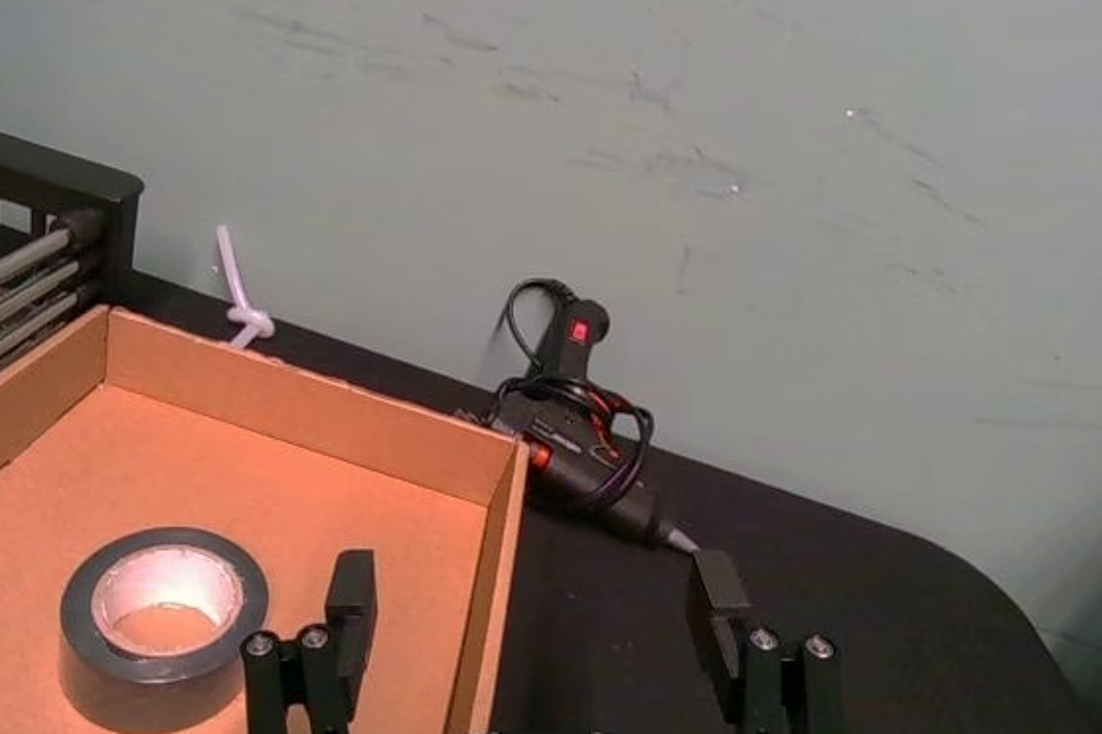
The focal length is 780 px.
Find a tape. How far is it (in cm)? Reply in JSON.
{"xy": [160, 606], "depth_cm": 26.1}
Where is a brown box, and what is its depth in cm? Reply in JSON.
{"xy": [131, 423], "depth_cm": 33.7}
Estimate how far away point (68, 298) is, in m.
0.323
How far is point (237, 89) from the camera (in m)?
0.404
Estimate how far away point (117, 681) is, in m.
0.213
